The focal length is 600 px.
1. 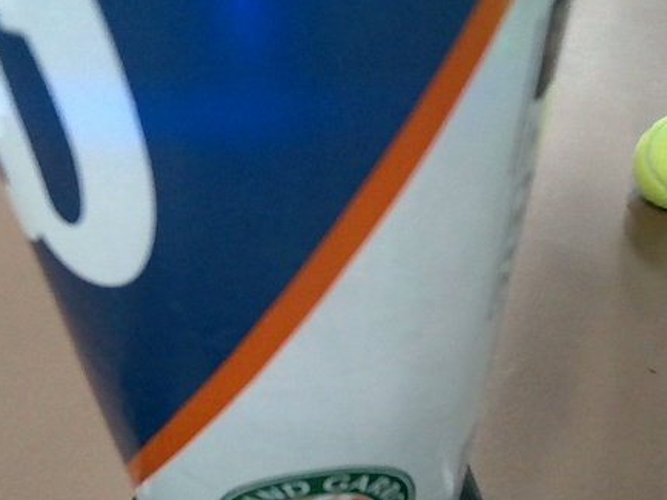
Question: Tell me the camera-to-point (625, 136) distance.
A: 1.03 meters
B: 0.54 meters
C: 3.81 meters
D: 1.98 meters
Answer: B

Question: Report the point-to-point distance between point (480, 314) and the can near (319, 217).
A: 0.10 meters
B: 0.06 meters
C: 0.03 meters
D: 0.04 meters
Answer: C

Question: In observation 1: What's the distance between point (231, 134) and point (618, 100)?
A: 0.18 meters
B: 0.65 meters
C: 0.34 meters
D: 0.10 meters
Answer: B

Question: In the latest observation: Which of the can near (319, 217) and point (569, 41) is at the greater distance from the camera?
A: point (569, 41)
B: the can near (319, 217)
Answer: A

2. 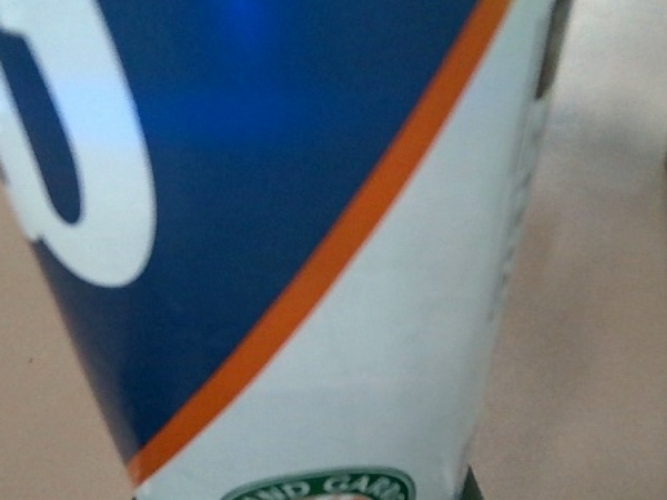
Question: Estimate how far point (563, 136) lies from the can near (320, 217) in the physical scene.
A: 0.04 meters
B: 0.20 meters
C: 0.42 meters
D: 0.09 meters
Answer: C

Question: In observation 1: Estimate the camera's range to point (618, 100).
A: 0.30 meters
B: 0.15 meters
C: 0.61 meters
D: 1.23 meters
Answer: C

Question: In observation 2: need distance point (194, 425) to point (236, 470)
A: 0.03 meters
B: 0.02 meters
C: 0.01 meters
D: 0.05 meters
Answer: C

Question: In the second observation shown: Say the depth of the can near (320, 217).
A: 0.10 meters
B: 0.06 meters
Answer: B

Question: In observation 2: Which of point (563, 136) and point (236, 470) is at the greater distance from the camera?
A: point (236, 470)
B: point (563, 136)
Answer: B

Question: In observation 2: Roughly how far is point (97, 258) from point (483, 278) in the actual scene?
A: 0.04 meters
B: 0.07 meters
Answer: A

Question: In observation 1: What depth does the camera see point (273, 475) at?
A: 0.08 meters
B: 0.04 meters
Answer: A

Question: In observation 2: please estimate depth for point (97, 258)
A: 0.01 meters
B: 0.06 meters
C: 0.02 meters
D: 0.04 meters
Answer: B

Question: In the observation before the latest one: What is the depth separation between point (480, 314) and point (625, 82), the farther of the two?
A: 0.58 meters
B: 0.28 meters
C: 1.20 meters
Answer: A

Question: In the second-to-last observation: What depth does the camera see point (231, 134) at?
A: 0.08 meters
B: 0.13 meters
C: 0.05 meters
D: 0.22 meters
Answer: C

